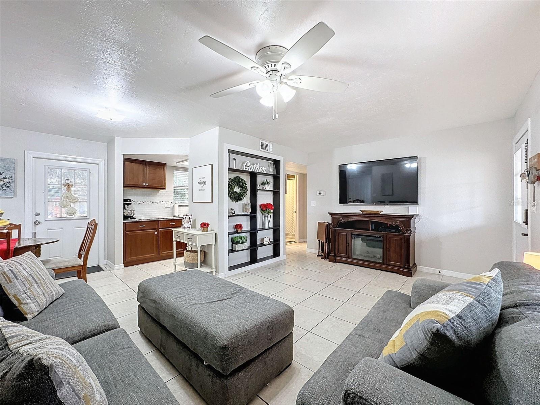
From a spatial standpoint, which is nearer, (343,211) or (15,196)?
(15,196)

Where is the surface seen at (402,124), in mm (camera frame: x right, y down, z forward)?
(2073, -1225, 3734)

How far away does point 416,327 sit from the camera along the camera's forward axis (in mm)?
898

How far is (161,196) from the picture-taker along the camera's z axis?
18.4ft

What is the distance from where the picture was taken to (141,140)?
4473 mm

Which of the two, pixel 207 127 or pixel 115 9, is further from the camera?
pixel 207 127

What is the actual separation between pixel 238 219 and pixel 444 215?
3.58 meters

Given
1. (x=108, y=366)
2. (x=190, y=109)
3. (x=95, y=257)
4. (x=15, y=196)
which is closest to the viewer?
(x=108, y=366)

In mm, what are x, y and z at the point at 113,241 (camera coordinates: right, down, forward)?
(-2879, 710, 4395)

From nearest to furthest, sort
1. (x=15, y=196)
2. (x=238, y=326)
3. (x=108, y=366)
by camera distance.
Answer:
(x=108, y=366) → (x=238, y=326) → (x=15, y=196)

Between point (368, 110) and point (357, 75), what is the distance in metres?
1.01

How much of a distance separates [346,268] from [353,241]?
543 millimetres

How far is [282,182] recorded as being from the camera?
5.12 meters

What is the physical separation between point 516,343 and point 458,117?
12.3ft

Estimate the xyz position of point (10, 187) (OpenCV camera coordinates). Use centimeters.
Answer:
(-401, -23, 371)

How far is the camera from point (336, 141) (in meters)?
4.85

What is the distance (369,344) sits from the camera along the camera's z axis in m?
1.28

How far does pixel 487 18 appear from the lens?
5.14ft

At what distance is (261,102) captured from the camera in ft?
8.11

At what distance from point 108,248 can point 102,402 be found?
4786 mm

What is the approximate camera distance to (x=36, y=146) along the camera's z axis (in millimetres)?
3938

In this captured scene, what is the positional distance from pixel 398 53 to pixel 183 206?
5193 millimetres

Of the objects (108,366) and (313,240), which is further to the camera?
(313,240)
